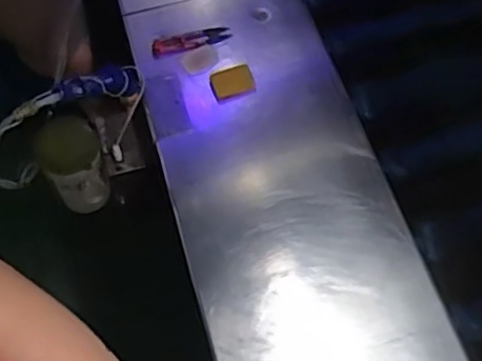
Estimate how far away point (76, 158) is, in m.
0.809
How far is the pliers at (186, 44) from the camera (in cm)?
82.9
